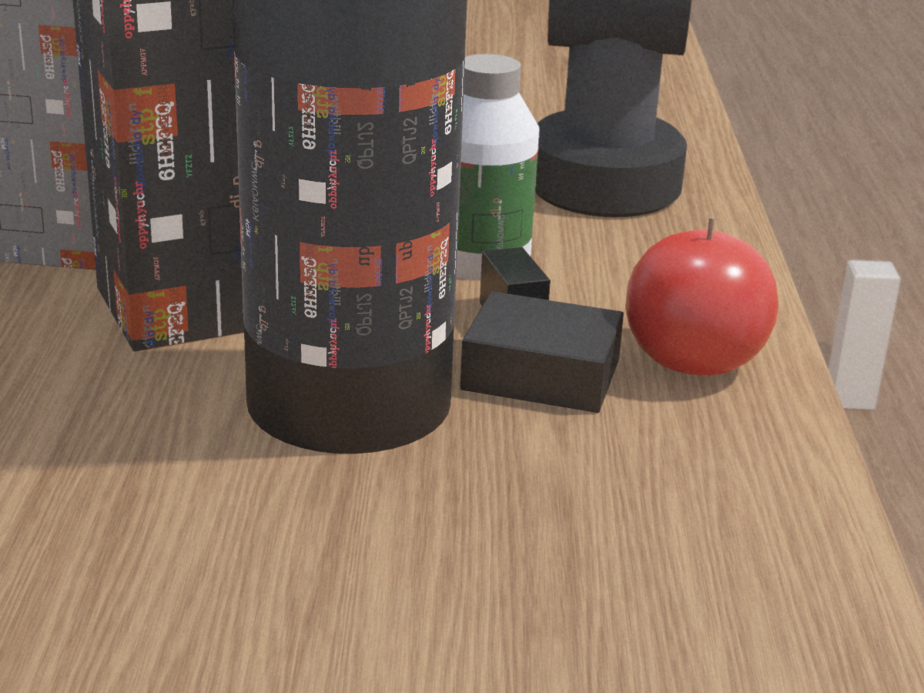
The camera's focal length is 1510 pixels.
> Tell me how much more distant the bottle near x=494, y=163 is than pixel x=209, y=521. A rough figure will do.
16 cm
> How far is the box near x=542, y=351 located from pixel x=497, y=88? A rough figure will do.
15 cm
> What's the depth of the box near x=542, y=351 in this frame? A rough figure will do.
64 cm
> Judge whether pixel x=497, y=88 lies more than 50 cm away from the camera. Reply YES or NO.
YES
> Which is the far one, pixel x=264, y=637 or pixel x=629, y=161?
pixel x=629, y=161
> What's the distance to pixel x=74, y=110 from the camera position? A rough figure will do.
71 cm
> Say the depth of pixel x=205, y=228. A rough figure will do.
67 cm
> Is it more than 40 cm from the camera to pixel x=620, y=334? Reply YES or NO.
YES
